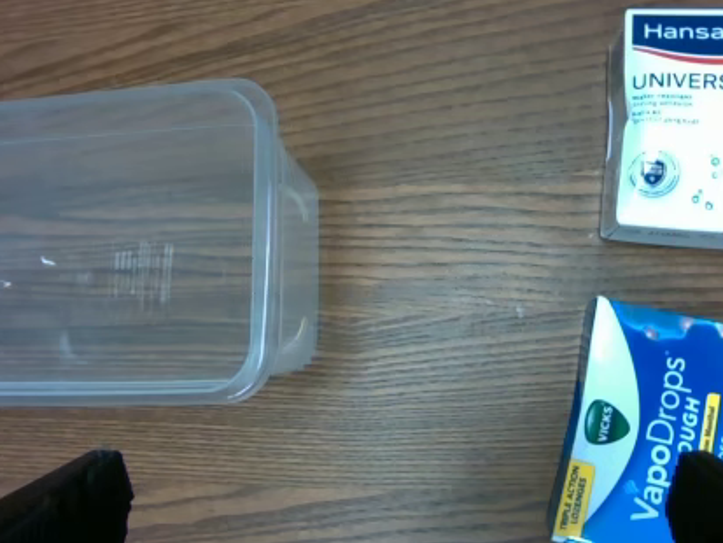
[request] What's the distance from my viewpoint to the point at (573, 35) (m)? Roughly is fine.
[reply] approx. 0.31 m
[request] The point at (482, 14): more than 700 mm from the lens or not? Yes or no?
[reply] no
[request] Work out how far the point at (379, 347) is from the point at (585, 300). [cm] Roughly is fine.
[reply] approx. 11 cm
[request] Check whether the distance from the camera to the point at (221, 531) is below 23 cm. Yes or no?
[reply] no
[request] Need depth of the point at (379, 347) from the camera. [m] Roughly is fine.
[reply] approx. 0.31 m
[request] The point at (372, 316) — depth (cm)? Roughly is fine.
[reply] approx. 31 cm
